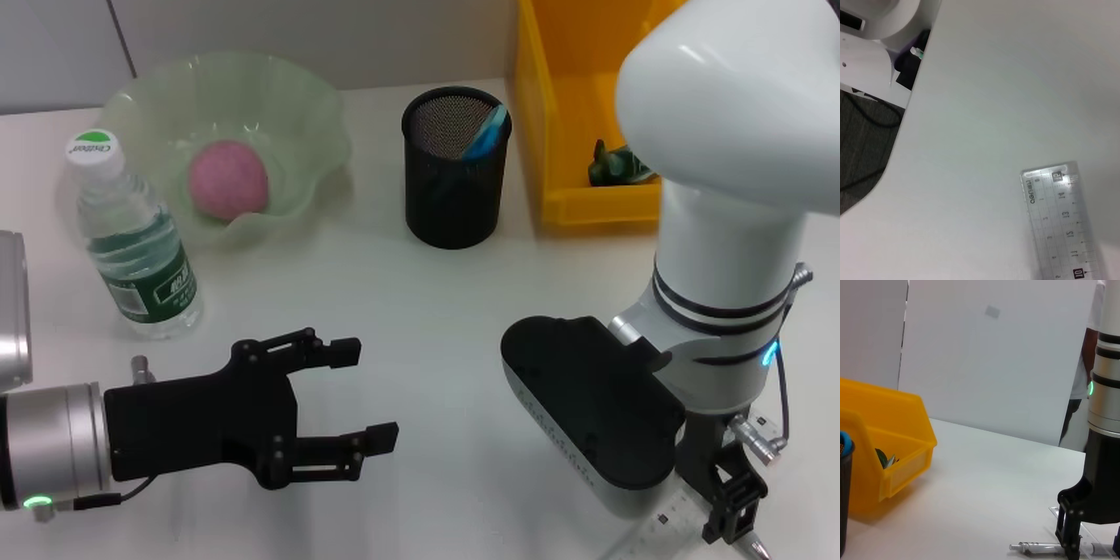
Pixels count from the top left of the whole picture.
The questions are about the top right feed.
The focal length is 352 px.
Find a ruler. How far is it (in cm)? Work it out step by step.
Position in the image: (1060, 228)
Endpoints: (1032, 231), (1088, 219)
Size in pixels = √((1088 − 1032)² + (231 − 219)²) = 57 px
Actual size ≈ 3.0 cm
Depth = focal length × actual size / size in pixels = 352 × 3.0 / 57 = 18.5 cm
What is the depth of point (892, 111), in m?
1.052
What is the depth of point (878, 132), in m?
1.065
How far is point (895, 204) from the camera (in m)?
0.204
